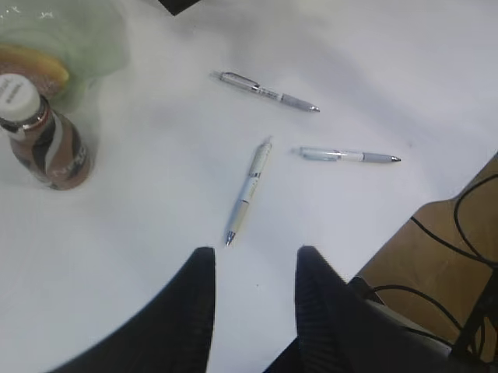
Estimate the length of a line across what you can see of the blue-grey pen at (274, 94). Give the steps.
Physical span ~ 14.3 cm
Endpoints: (217, 73), (319, 111)
Span in the image = sqrt((319 - 217)**2 + (111 - 73)**2) = 109 px
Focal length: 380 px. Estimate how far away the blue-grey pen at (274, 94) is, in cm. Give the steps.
Depth = focal length * physical span / span in the image = 380 * 14.3 / 109 = 49.9 cm
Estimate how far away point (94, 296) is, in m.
0.392
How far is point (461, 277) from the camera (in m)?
1.319
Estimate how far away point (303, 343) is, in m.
0.107
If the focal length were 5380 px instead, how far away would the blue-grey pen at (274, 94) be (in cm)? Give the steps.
Depth = focal length * physical span / span in the image = 5380 * 14.3 / 109 = 705.8 cm
